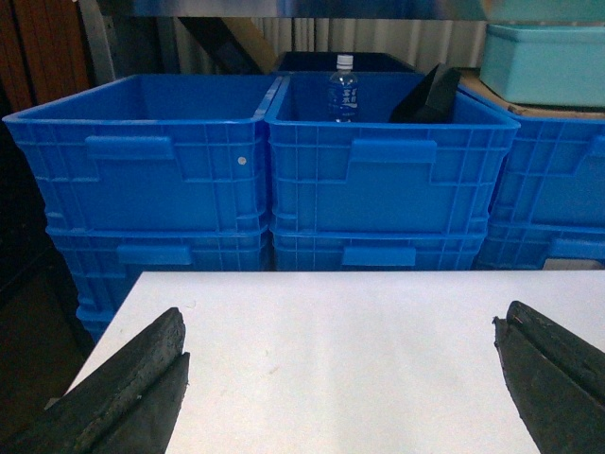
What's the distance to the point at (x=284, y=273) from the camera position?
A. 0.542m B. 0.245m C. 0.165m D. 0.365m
A. 0.542m

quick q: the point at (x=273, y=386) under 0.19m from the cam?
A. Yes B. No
B. No

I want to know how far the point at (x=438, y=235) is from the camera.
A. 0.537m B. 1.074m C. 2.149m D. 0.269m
A. 0.537m

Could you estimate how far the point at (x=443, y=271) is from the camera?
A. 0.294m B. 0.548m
B. 0.548m

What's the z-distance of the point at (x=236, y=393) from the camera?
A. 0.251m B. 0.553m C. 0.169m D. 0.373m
D. 0.373m

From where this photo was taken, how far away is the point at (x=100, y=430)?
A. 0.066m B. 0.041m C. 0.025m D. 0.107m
A. 0.066m

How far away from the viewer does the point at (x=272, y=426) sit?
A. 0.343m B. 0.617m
A. 0.343m

